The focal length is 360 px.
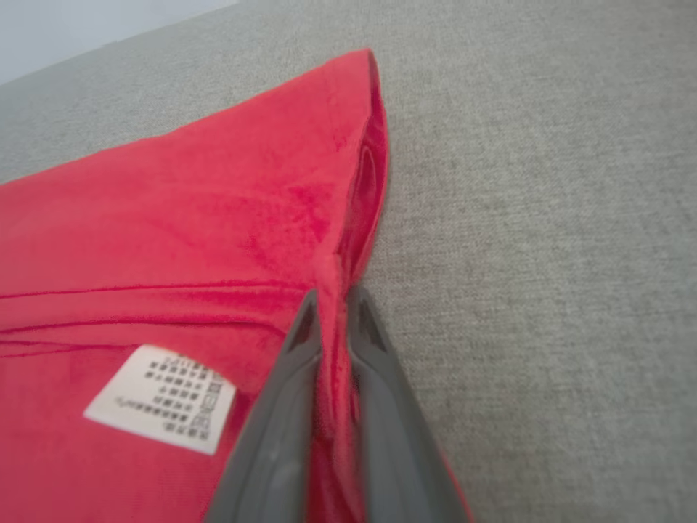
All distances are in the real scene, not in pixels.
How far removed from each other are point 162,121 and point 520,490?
0.686ft

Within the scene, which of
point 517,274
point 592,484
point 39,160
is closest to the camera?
point 592,484

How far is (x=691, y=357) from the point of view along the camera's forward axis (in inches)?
3.03

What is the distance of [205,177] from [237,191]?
0.018 m

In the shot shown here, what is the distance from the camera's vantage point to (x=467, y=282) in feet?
0.323

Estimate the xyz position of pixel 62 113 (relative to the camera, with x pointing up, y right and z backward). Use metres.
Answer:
(0.095, -0.183, -0.229)

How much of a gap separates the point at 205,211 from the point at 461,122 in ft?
0.322

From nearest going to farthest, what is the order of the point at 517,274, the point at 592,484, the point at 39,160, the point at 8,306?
the point at 592,484 < the point at 517,274 < the point at 8,306 < the point at 39,160

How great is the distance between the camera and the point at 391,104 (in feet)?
0.482

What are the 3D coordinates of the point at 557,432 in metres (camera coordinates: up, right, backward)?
(-0.038, 0.047, -0.076)

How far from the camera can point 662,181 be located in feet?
0.335

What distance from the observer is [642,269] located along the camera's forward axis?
90 mm

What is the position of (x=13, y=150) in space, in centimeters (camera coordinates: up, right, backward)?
(6.8, -20.5, -21.5)

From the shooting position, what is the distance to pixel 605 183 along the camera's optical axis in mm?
106

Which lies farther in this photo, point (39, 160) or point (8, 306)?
point (39, 160)

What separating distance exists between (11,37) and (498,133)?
657 mm

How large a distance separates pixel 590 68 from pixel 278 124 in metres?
0.120

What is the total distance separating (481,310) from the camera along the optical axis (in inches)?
3.68

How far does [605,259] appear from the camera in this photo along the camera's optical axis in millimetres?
93

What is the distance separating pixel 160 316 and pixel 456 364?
89mm

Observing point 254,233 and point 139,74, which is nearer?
point 254,233

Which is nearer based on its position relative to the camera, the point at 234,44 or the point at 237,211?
the point at 237,211

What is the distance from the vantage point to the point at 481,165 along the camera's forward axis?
0.391 ft
